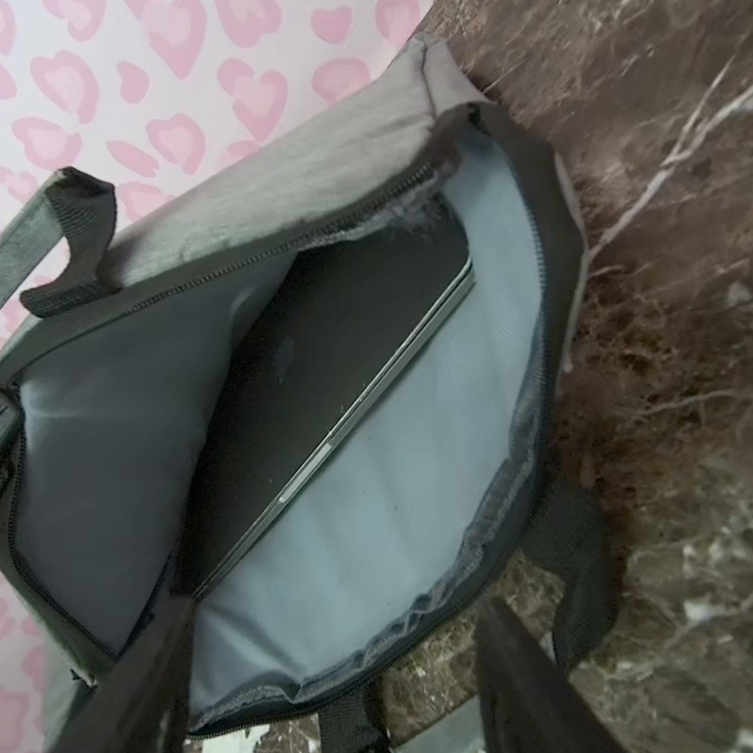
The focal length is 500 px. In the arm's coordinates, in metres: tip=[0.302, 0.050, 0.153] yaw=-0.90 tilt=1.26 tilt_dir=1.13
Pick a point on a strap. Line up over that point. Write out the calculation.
Strap: pixel (353, 719)
Where the gripper would land: (682, 649)
Offset right in the picture ≈ -0.152 m
Offset up in the picture ≈ -0.025 m
Picture right, in the arm's axes = (cos(yaw), sin(yaw)) = (cos(-0.90), sin(-0.90)) = (0.622, -0.783)
Picture up, in the arm's axes = (-sin(yaw), cos(yaw)) = (0.783, 0.622)
Move = offset right × picture right + offset up × picture up = -0.152 × (0.622, -0.783) + (-0.025) × (0.783, 0.622) = (-0.114, 0.103) m
Target = tip + move = (0.302, 0.050) + (-0.114, 0.103) = (0.188, 0.153) m
Distance to move = √((-0.114)² + 0.103²) = 0.154 m
Lined up before the move (within 0.02 m)? 0.154 ≥ 0.02, so no
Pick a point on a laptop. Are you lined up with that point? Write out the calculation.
Laptop: pixel (278, 445)
Where the gripper would land: (682, 649)
Offset right in the picture ≈ -0.195 m
Offset up in the picture ≈ 0.115 m
Picture right, in the arm's axes = (cos(yaw), sin(yaw)) = (cos(-0.90), sin(-0.90)) = (0.622, -0.783)
Picture up, in the arm's axes = (-sin(yaw), cos(yaw)) = (0.783, 0.622)
Move = offset right × picture right + offset up × picture up = -0.195 × (0.622, -0.783) + 0.115 × (0.783, 0.622) = (-0.031, 0.224) m
Target = tip + move = (0.302, 0.050) + (-0.031, 0.224) = (0.271, 0.274) m
Distance to move = √((-0.031)² + 0.224²) = 0.226 m
Lined up (within 0.02 m)? 0.226 ≥ 0.02, so no
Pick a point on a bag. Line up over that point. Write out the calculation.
Bag: pixel (403, 527)
Where the gripper would land: (682, 649)
Offset right in the picture ≈ -0.110 m
Offset up in the picture ≈ 0.054 m
Picture right, in the arm's axes = (cos(yaw), sin(yaw)) = (cos(-0.90), sin(-0.90)) = (0.622, -0.783)
Picture up, in the arm's axes = (-sin(yaw), cos(yaw)) = (0.783, 0.622)
Move = offset right × picture right + offset up × picture up = -0.110 × (0.622, -0.783) + 0.054 × (0.783, 0.622) = (-0.026, 0.120) m
Target = tip + move = (0.302, 0.050) + (-0.026, 0.120) = (0.276, 0.170) m
Distance to move = √((-0.026)² + 0.120²) = 0.123 m
Lined up before the move (within 0.02 m)? 0.123 ≥ 0.02, so no
